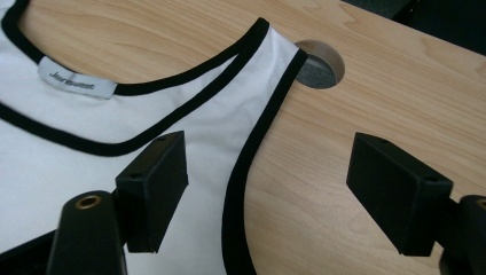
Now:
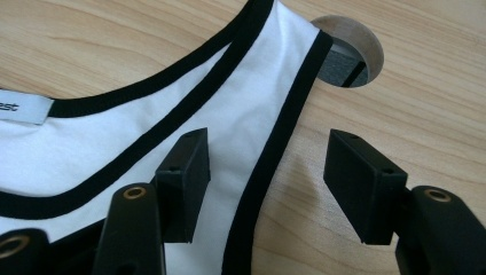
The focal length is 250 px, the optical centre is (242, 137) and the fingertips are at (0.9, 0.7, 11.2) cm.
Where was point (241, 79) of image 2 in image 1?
[244, 78]
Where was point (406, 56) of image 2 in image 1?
[360, 70]
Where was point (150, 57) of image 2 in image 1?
[182, 60]
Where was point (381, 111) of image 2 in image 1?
[339, 106]
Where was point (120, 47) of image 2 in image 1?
[162, 52]
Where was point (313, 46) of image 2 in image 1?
[293, 59]
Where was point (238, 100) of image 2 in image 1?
[242, 91]
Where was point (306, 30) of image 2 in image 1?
[290, 48]
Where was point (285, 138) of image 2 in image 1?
[272, 117]
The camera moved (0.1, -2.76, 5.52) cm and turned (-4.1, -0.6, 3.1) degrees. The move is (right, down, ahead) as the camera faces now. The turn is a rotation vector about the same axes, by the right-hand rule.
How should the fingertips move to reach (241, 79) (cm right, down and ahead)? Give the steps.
Same point in image 1: (244, 78)
Lens distortion: small
Without the rotation = (244, 78) rotated by (4.1, 0.6, -3.1) degrees = (243, 59)
Shift in y = 59 − 79 = -20 px
Pixels from centre = 59 − 137 = -78 px
Depth = (focal length × move down − pixels from centre × move ahead) / shift = (250 × (-2.76) − (-78) × 5.52) / (-20) = (-690 − (-430.56)) / (-20) = -259.44 / (-20) = 13.0 cm
Right of the camera = (x − centre x) × depth / focal length = (241 − 242) × 13.0 / 250 = -0.1 cm
Down from the camera = (y − centre y) × depth / focal length = (79 − 137) × 13.0 / 250 = -3.0 cm
From the fingertips = (right, down, depth) − fingertips = (-0.1, -3.0, 13.0) − (0.9, 0.7, 11.2) = (-1.0, -3.7, 1.8) cm
If I closed now, would that point be between the fingertips? no
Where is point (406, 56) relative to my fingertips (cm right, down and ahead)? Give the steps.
Same point in image 1: (360, 70)
Lens distortion: small
Without the rotation = (360, 70) rotated by (4.1, 0.6, -3.1) degrees = (362, 43)
Shift in x = 362 − 406 = -44 px
Pixels from centre = 362 − 242 = 120 px
Depth = (focal length × move right − pixels from centre × move ahead) / shift = (250 × 0.1 − 120 × 5.52) / (-44) = (25 − 662.4) / (-44) = -637.4 / (-44) = 14.5 cm
Right of the camera = (x − centre x) × depth / focal length = (406 − 242) × 14.5 / 250 = 9.5 cm
Down from the camera = (y − centre y) × depth / focal length = (56 − 137) × 14.5 / 250 = -4.7 cm
From the fingertips = (right, down, depth) − fingertips = (9.5, -4.7, 14.5) − (0.9, 0.7, 11.2) = (8.6, -5.4, 3.3) cm
If I closed now, would that point be between the fingertips? no
